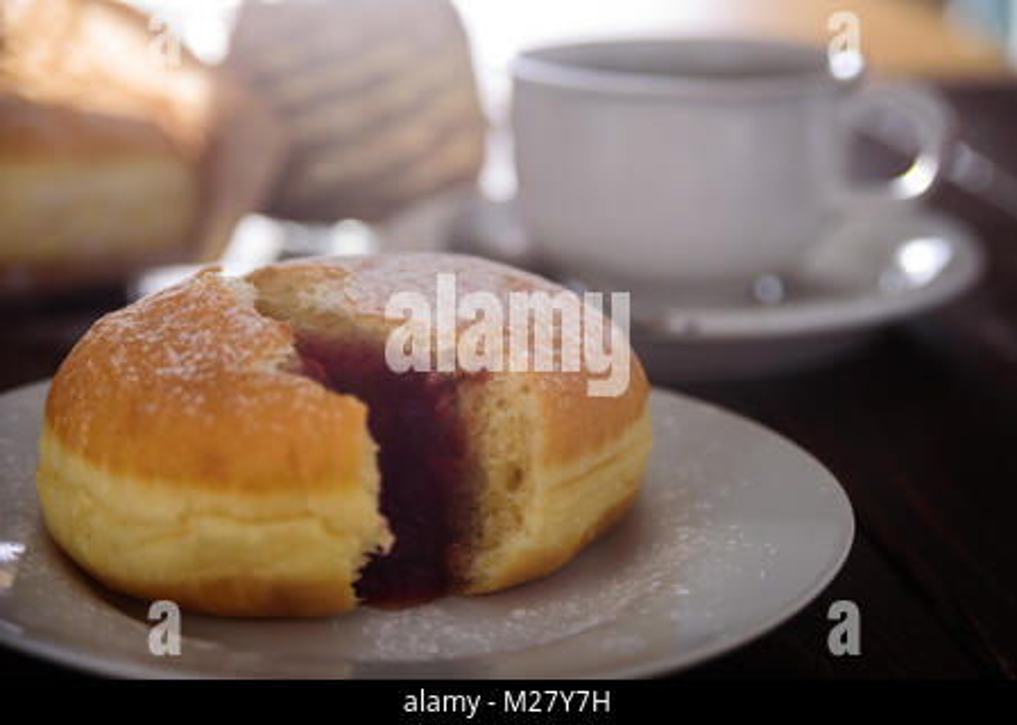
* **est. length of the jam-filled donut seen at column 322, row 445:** 3.9 inches
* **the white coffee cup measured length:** 4.0 inches
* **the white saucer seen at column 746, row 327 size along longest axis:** 5.2 inches
